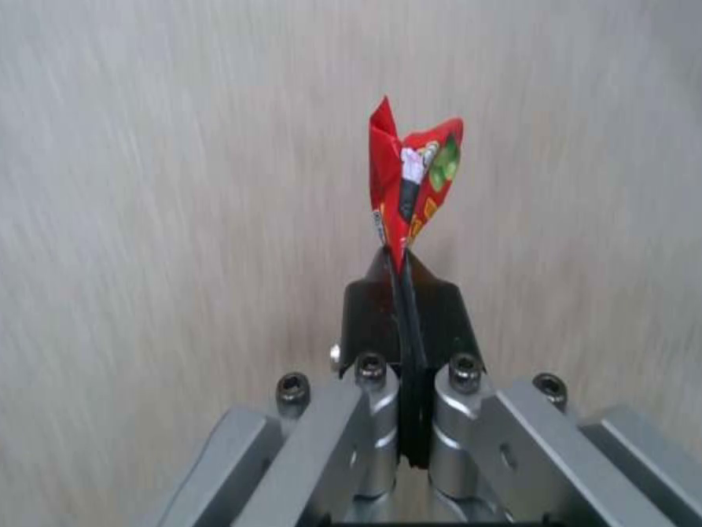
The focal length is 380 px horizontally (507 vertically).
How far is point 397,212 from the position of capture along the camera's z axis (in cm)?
13.6

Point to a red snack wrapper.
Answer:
(412, 178)

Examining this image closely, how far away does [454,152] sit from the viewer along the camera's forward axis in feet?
0.449

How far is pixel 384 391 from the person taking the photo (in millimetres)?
94

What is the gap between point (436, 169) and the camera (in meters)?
0.135

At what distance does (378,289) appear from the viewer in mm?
124
